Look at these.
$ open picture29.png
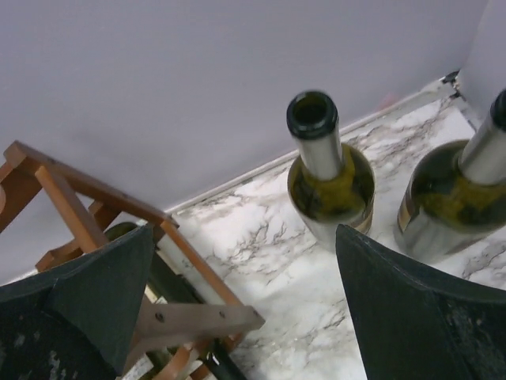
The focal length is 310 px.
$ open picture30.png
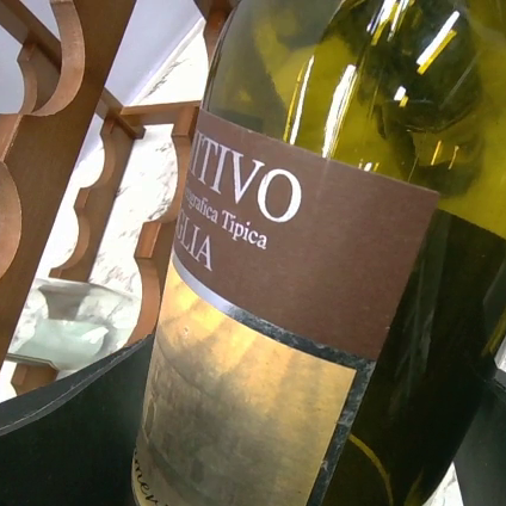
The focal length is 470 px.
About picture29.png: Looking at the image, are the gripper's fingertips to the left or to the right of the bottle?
left
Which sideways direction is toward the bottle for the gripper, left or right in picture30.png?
right
